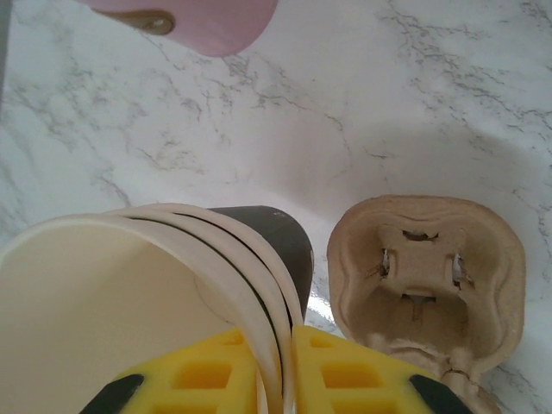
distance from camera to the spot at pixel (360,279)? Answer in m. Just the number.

0.220

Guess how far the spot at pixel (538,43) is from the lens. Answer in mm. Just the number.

200

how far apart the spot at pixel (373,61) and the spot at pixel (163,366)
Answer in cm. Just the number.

23.7

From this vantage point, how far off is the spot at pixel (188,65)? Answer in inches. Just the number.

11.9

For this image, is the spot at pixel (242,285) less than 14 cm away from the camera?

Yes

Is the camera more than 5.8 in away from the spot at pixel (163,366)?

No

